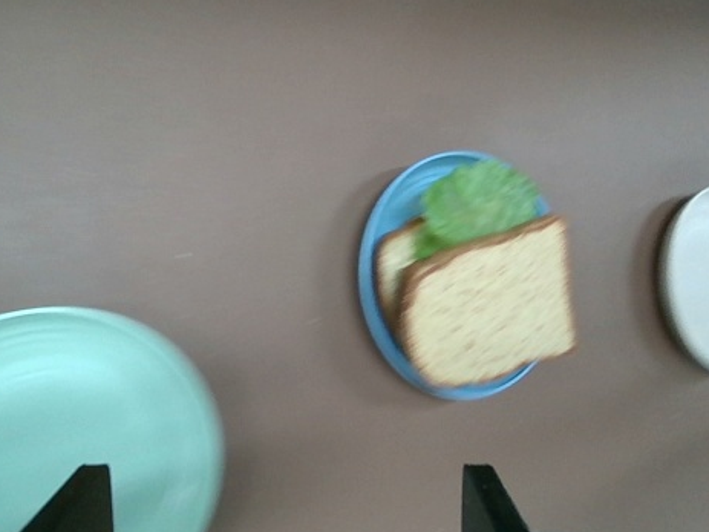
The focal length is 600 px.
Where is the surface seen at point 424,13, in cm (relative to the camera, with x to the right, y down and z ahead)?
(6.2, -22.3, 52.1)

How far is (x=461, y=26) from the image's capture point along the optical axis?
539 millimetres

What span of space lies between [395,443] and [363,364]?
0.071m

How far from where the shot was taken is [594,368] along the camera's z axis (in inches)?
23.25

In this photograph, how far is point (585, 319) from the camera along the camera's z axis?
23.20 inches

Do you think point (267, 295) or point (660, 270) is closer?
point (267, 295)

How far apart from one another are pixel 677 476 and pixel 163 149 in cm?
60.1

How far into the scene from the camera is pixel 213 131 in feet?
1.396

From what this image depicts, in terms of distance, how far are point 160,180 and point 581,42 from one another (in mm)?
453

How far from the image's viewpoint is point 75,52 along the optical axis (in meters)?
0.384

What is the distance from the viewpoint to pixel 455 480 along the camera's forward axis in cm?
50.7

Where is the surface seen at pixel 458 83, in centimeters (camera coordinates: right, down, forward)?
(9.3, -16.4, 53.4)

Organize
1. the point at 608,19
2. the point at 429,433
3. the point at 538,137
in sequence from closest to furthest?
1. the point at 429,433
2. the point at 538,137
3. the point at 608,19

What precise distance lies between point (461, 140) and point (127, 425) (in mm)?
358

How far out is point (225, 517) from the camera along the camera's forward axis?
41.3 centimetres

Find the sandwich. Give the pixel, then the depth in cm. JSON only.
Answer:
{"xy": [490, 302], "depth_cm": 47.0}

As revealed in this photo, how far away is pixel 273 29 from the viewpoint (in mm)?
452

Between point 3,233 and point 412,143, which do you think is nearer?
point 3,233

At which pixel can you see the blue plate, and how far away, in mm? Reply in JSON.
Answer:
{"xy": [366, 261], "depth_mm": 462}
